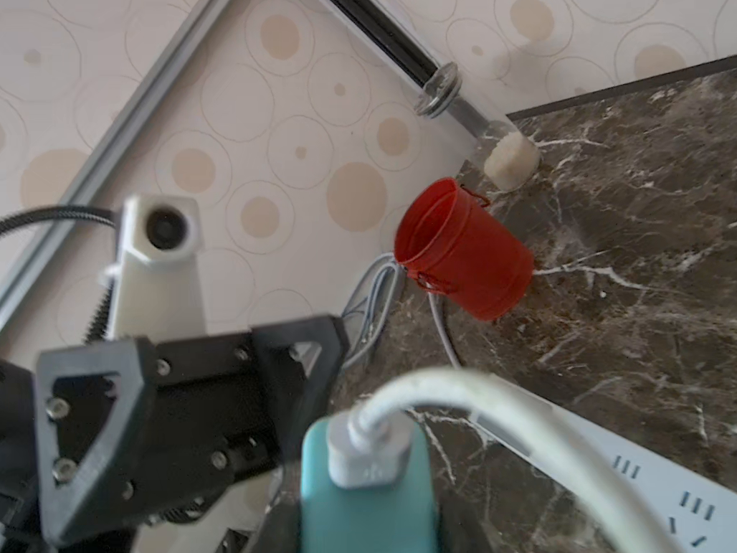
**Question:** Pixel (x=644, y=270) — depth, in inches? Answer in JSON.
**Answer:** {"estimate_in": 15.1}

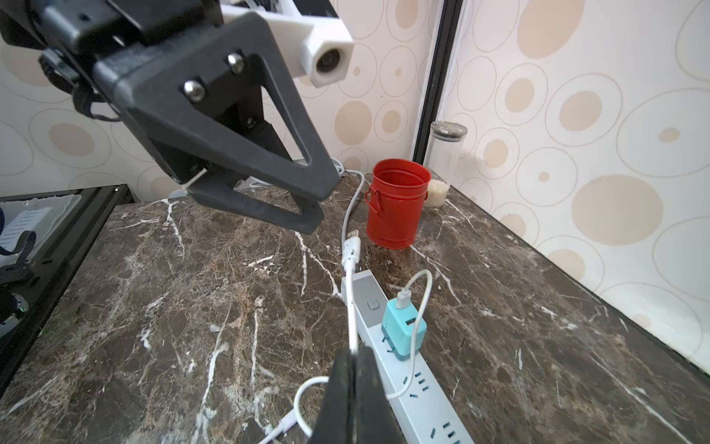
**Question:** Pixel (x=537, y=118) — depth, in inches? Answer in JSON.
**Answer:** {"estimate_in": 18.4}

